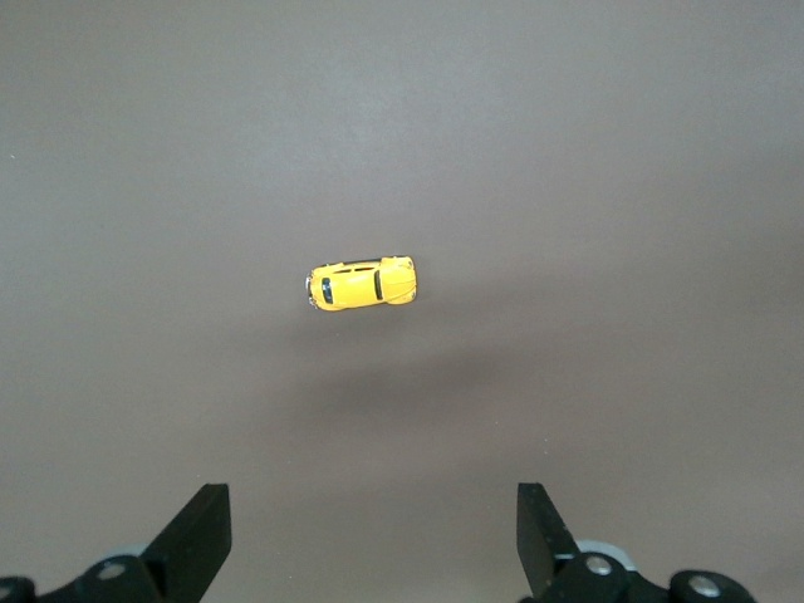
how far is the car off the gripper centerline, left or right? Measure in meters. 0.033 to the left
How far should I advance the hand so its fingertips are level with the car? Measure in meters. Digits only. 0.309
